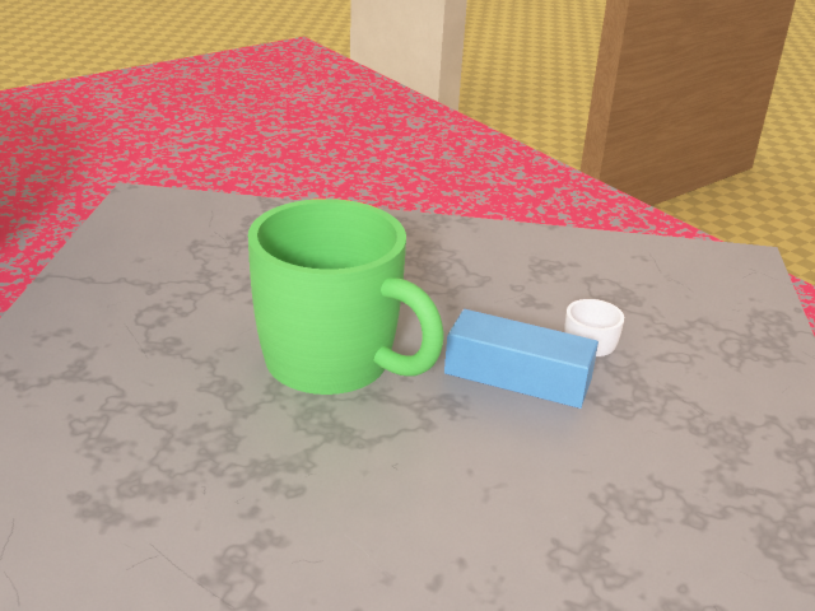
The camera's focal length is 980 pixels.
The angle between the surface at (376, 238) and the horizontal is 89 deg.
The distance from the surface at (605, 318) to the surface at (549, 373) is 0.08m.
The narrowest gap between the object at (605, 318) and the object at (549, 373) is 0.02m.
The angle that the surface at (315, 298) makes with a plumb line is 1 deg.
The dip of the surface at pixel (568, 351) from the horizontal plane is 0 deg.
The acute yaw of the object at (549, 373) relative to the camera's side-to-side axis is 20 deg.
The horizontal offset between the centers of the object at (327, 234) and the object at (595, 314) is 0.14m.
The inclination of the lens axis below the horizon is 32 deg.
